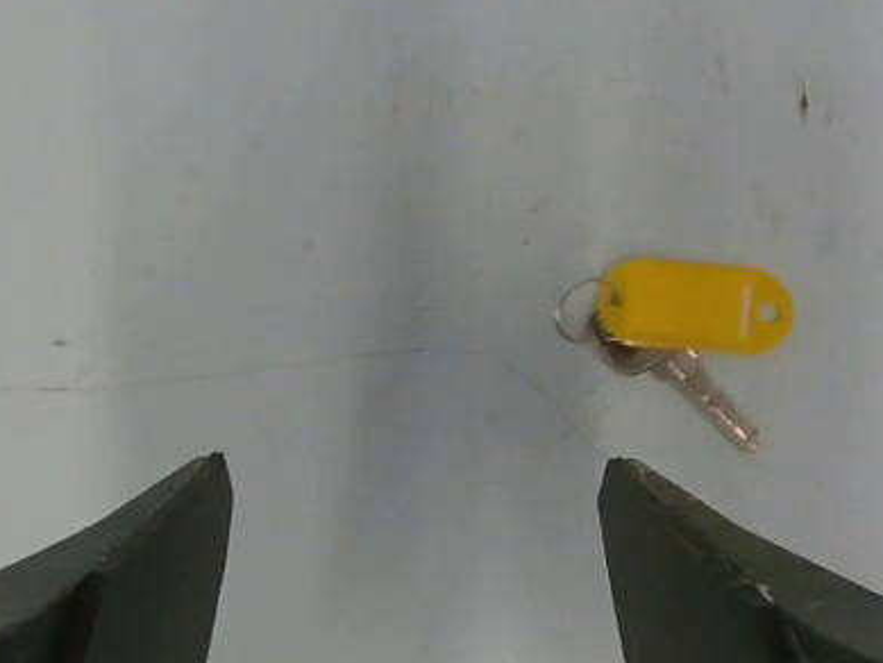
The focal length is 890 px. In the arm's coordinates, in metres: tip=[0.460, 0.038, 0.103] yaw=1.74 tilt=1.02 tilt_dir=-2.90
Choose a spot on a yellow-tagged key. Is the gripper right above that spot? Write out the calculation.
Yellow-tagged key: pixel (654, 303)
Going straight down, the gripper lands at: (455, 483)
Offset right in the image ≈ 0.051 m
Offset up in the image ≈ 0.046 m
Image right, in the arm's axes = (cos(yaw), sin(yaw)) = (cos(1.74), sin(1.74)) = (-0.168, 0.986)
Image up, in the arm's axes = (-sin(yaw), cos(yaw)) = (-0.986, -0.168)
Move = offset right × image right + offset up × image up = 0.051 × (-0.168, 0.986) + 0.046 × (-0.986, -0.168) = (-0.054, 0.043) m
Target = tip + move = (0.460, 0.038) + (-0.054, 0.043) = (0.406, 0.081) m
Length of the move = √((-0.054)² + 0.043²) = 0.069 m
Lined up (within 0.02 m)? 0.069 ≥ 0.02, so no
